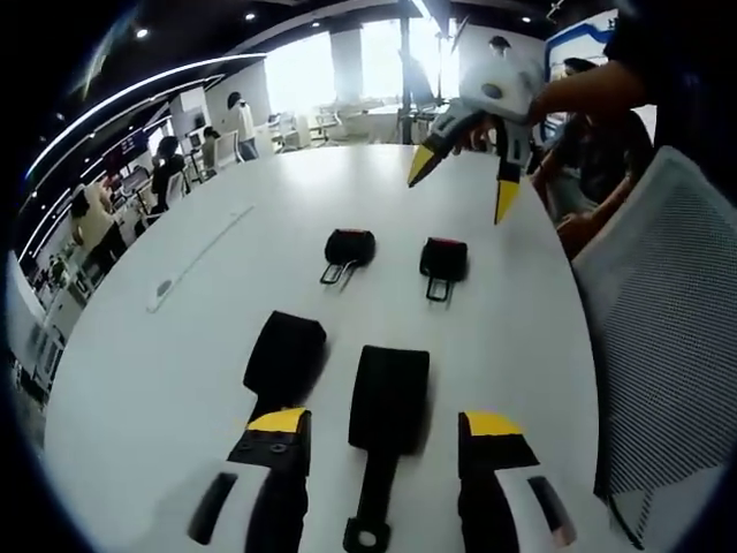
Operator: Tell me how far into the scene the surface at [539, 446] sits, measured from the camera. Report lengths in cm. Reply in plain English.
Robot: In camera coordinates, the surface at [539, 446] has a depth of 13.6 centimeters.
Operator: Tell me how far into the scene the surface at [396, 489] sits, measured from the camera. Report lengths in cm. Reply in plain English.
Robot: In camera coordinates, the surface at [396, 489] has a depth of 13.2 centimeters.
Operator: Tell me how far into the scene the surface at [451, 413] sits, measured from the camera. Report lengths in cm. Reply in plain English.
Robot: In camera coordinates, the surface at [451, 413] has a depth of 16.8 centimeters.
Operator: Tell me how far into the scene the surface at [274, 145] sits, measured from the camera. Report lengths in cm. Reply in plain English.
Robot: In camera coordinates, the surface at [274, 145] has a depth of 306.1 centimeters.
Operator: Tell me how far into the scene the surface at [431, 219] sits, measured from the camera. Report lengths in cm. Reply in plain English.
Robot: In camera coordinates, the surface at [431, 219] has a depth of 34.3 centimeters.
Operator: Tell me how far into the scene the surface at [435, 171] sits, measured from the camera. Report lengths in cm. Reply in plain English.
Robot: In camera coordinates, the surface at [435, 171] has a depth of 48.2 centimeters.
